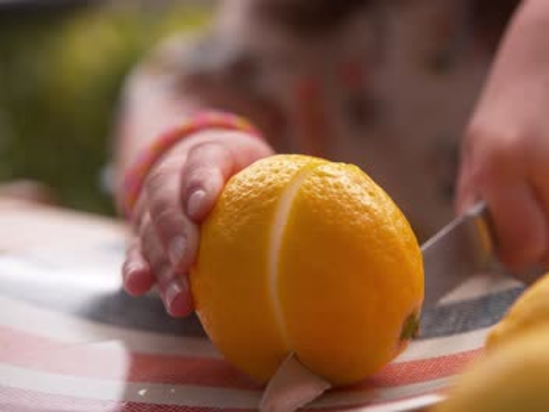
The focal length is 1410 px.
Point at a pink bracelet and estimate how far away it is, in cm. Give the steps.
Location: (169, 142)
Endpoints: (120, 194), (234, 114)
Size in pixels = √((234 − 120)² + (194 − 114)²) = 139 px
Real size ≈ 5.2 cm
Distance = focal length × real size / size in pixels = 1410 × 5.2 / 139 = 52.7 cm
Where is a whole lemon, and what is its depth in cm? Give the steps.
Location: (306, 270)
Endpoints: (209, 214), (412, 333)
Size in pixels = √((412 − 209)² + (333 − 214)²) = 235 px
Real size ≈ 6.6 cm
Distance = focal length × real size / size in pixels = 1410 × 6.6 / 235 = 39.6 cm
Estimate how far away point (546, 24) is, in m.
0.539
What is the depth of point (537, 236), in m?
0.513
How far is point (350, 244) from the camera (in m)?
0.394
